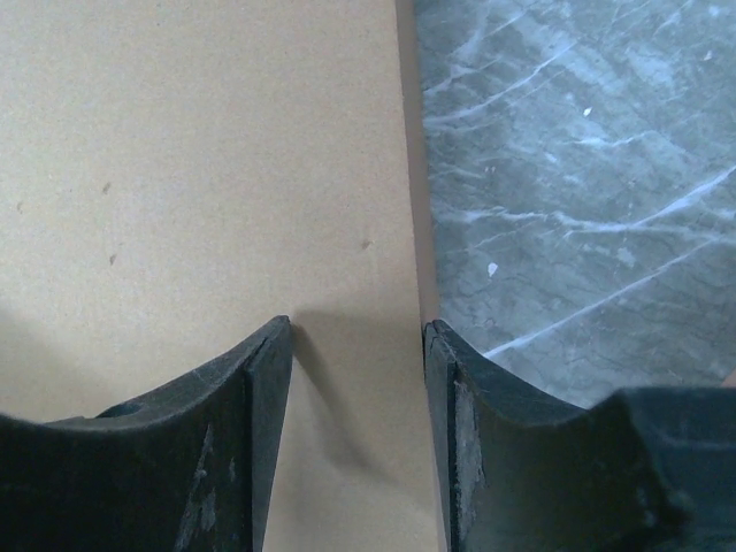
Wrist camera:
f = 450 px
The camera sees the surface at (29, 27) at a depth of 16.1 centimetres.
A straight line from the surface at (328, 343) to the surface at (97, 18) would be 13.9 centimetres long.
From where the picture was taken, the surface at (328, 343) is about 15.1 centimetres away.
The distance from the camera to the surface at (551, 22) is 18.5 centimetres.
